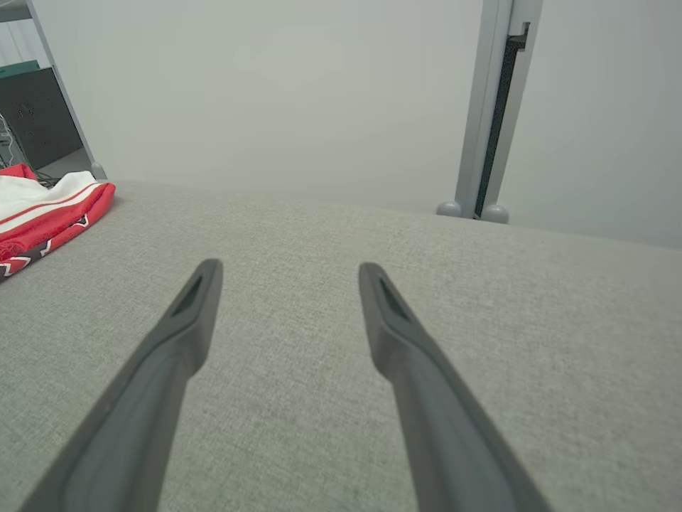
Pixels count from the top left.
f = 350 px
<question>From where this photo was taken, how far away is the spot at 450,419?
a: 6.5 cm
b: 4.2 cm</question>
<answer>a</answer>
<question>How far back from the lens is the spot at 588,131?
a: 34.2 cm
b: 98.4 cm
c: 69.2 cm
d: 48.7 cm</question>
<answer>d</answer>
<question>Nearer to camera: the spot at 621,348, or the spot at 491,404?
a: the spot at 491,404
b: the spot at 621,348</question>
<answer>a</answer>
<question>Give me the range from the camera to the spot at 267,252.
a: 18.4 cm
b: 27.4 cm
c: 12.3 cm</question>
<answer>b</answer>
